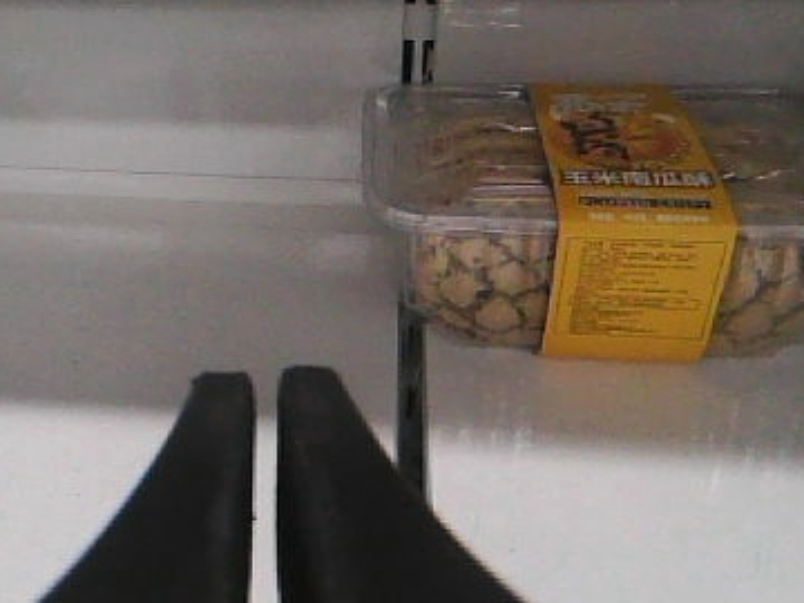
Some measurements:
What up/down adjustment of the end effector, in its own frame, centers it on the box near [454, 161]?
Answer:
11.1 cm down.
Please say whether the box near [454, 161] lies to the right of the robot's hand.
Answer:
yes
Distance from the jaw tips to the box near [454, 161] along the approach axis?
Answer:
Roughly 39.4 cm.
